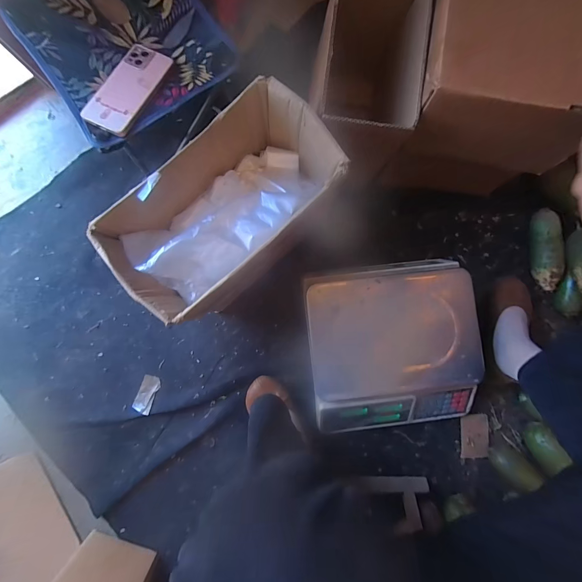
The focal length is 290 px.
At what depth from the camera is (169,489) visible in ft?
2.076

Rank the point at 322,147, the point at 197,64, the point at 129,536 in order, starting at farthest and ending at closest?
the point at 129,536
the point at 197,64
the point at 322,147

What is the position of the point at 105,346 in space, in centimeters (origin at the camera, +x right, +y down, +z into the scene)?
(-40.3, 12.0, 64.1)

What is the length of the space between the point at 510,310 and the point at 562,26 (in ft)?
1.515

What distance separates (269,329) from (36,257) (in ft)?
1.729

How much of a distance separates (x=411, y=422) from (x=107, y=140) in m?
0.764

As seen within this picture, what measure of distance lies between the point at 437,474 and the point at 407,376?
0.271 m

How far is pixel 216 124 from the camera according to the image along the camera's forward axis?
0.424 metres

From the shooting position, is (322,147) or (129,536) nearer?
(322,147)

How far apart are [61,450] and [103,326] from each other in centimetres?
26.7

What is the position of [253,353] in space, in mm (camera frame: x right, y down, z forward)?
(-81, 137, 645)

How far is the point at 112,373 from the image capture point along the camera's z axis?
0.634 metres

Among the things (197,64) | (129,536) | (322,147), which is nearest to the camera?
(322,147)

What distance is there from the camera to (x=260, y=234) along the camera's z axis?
0.475 metres

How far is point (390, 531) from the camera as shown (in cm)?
60.7

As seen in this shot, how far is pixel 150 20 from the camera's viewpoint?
489 mm

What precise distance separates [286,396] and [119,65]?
2.177 ft

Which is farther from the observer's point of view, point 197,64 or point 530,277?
point 530,277

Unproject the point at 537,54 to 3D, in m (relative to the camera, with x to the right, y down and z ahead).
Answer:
(0.334, -0.321, 0.399)

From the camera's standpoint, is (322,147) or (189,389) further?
(189,389)

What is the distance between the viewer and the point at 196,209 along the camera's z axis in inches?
20.67

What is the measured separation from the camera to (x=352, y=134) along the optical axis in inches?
22.31

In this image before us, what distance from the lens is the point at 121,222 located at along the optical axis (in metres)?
0.425
